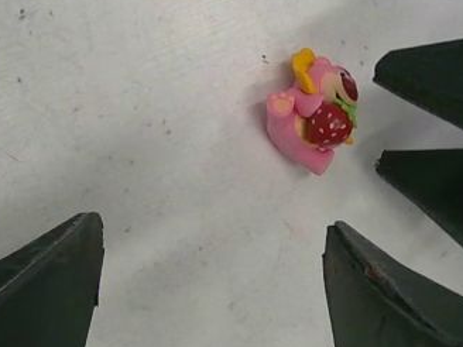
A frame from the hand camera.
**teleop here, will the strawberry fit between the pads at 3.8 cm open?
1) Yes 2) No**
1)

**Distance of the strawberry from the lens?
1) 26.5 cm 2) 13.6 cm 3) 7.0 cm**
1)

